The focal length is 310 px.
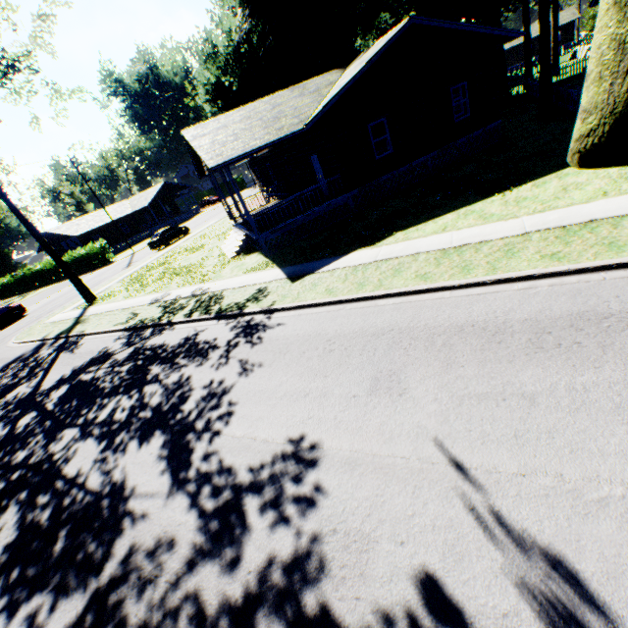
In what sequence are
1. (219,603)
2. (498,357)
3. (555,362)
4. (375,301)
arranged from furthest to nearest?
(375,301) > (498,357) > (555,362) > (219,603)

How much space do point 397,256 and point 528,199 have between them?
4555 millimetres

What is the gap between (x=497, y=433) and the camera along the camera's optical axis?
411 centimetres

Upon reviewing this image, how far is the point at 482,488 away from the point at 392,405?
66.8 inches

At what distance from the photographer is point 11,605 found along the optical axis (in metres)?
4.60

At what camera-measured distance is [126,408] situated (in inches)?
320

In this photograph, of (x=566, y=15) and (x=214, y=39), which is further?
(x=566, y=15)

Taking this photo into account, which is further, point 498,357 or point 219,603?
point 498,357

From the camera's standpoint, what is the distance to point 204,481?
5211 millimetres

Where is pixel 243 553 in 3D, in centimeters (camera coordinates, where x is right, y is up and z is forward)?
(-89, -306, 400)

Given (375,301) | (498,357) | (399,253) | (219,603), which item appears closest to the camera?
(219,603)

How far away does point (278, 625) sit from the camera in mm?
3273

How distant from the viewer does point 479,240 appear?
28.1 ft

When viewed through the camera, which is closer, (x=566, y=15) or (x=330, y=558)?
(x=330, y=558)

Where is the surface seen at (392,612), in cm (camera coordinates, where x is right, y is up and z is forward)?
(76, -288, 303)

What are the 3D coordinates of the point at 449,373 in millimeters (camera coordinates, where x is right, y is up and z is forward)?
(2262, -988, 5227)

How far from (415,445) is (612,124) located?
1135 centimetres

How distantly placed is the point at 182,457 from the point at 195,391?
77.7 inches

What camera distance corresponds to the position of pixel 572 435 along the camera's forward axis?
12.3 feet

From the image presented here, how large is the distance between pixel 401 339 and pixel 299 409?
2.50 metres

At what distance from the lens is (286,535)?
4.00 meters

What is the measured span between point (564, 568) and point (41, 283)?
64.1 m

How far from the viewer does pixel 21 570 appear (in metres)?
5.07
